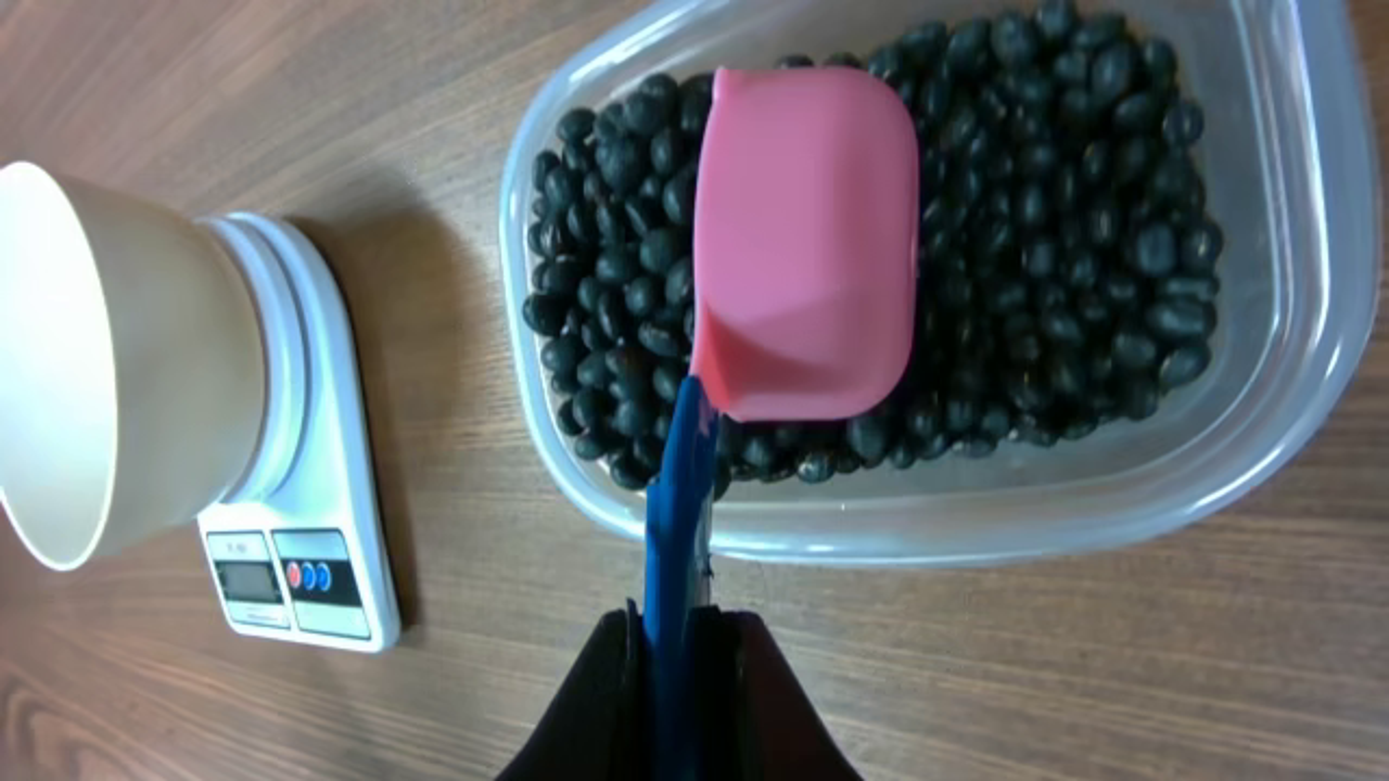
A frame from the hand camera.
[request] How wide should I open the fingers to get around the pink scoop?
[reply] approximately 1.6 inches
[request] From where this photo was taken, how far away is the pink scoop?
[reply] approximately 4.7 inches
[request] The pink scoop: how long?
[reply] approximately 2.5 inches
